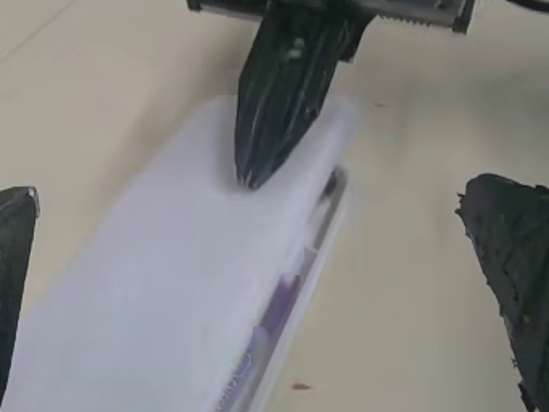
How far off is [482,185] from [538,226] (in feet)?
0.057

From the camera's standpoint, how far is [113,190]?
306mm

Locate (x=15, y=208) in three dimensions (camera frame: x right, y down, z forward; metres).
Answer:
(-0.038, 0.000, 0.090)

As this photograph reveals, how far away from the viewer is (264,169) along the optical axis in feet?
0.815

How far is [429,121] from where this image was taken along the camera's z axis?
38.7 centimetres

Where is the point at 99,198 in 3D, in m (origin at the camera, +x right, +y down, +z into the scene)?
(-0.085, -0.003, 0.301)

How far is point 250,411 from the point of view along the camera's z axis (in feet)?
0.810

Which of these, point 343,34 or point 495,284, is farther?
point 343,34

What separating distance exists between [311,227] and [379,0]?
11.4 centimetres

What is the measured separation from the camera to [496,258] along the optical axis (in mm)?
97

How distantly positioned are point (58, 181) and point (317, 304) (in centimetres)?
14.0

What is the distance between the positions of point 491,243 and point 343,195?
228 mm

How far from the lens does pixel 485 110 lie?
1.330 ft

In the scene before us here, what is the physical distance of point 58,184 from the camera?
0.307 meters

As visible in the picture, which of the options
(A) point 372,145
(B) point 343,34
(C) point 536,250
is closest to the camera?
(C) point 536,250

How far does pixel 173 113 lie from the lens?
0.356 m

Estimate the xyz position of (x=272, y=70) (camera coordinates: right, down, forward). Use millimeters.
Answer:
(-1, -52, 242)

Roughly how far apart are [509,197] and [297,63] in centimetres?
15.9

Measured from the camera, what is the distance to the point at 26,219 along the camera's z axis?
0.315 feet

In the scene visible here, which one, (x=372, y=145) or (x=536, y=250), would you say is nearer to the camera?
(x=536, y=250)

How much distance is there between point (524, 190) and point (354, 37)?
17.7cm

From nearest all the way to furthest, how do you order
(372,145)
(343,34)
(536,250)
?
(536,250) < (343,34) < (372,145)
